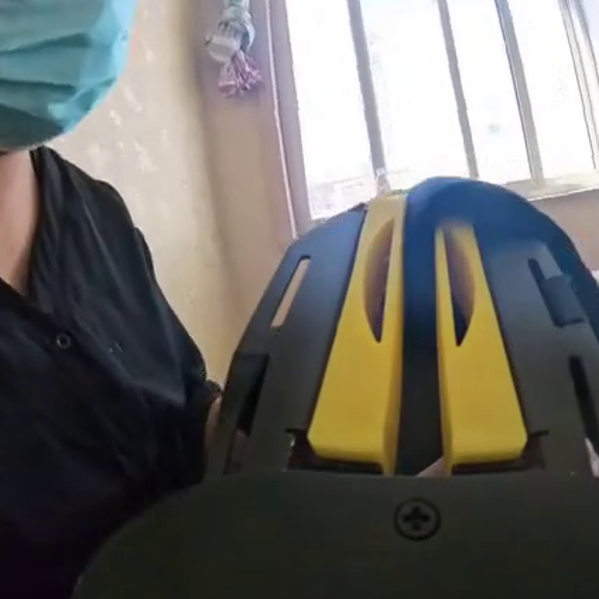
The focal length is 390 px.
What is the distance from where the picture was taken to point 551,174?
5.867 feet

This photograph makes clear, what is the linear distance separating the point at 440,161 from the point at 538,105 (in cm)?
69.6

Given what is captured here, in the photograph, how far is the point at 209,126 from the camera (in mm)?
1787

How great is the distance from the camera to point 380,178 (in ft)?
6.211

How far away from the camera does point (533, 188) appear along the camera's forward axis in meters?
1.732

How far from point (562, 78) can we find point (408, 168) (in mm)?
1110

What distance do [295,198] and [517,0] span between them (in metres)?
1.742

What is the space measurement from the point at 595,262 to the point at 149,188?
205.1 cm

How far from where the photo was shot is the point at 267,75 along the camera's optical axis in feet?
5.631

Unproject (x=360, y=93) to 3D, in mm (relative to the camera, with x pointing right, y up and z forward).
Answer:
(277, 1042, 1823)

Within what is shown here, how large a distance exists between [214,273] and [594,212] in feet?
6.164

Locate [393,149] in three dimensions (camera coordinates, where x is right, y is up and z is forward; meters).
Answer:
(0.460, 0.760, 1.868)

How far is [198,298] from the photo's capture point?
1583mm

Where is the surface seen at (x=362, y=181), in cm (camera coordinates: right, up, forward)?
(30.6, 59.2, 192.6)

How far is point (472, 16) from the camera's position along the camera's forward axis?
5.365ft

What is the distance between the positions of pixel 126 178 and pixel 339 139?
1150 mm

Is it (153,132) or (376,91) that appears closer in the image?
(153,132)

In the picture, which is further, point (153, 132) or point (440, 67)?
point (440, 67)

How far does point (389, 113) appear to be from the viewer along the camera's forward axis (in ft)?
6.004

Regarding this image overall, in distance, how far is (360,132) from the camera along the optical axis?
1873 millimetres

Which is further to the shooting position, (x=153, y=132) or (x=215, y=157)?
(x=215, y=157)
